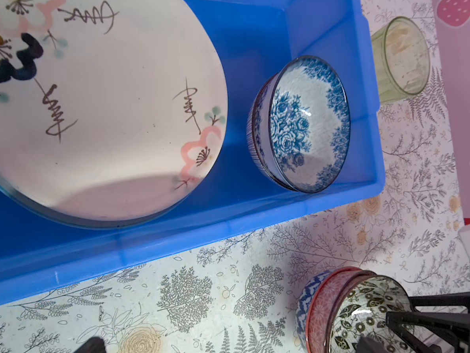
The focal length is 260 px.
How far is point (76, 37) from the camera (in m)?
0.215
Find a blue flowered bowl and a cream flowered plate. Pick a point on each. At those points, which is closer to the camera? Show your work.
Blue flowered bowl: pixel (299, 117), depth ≈ 29.7 cm
Cream flowered plate: pixel (84, 67), depth ≈ 21.8 cm
Compare the depths: 21.8 < 29.7
Answer: cream flowered plate
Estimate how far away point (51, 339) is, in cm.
23.2
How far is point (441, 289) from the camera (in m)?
0.474
